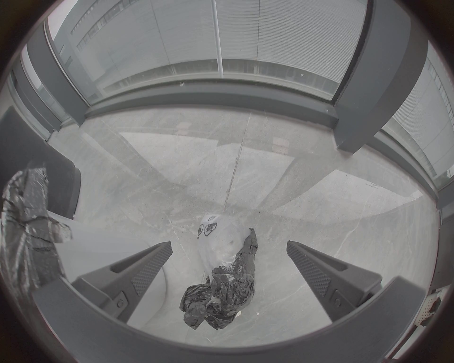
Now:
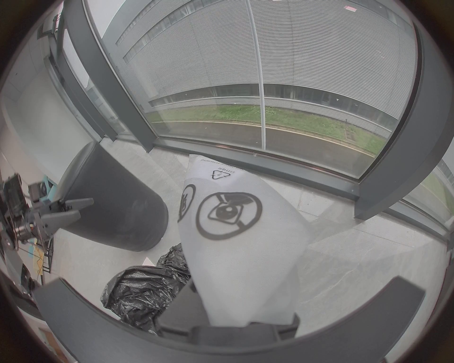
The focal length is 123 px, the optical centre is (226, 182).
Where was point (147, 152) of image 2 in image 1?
[80, 125]
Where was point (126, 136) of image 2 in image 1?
[67, 120]
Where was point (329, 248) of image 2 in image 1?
[313, 196]
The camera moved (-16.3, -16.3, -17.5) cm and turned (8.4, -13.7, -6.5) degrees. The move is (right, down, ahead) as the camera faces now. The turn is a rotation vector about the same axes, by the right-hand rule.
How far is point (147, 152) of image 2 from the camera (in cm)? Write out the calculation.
Same point in image 1: (80, 125)
Lens distortion: too large to triangulate
Depth ≈ 94.5 cm
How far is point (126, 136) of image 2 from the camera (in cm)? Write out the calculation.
Same point in image 1: (67, 120)
Lens distortion: too large to triangulate
Depth ≈ 134.6 cm
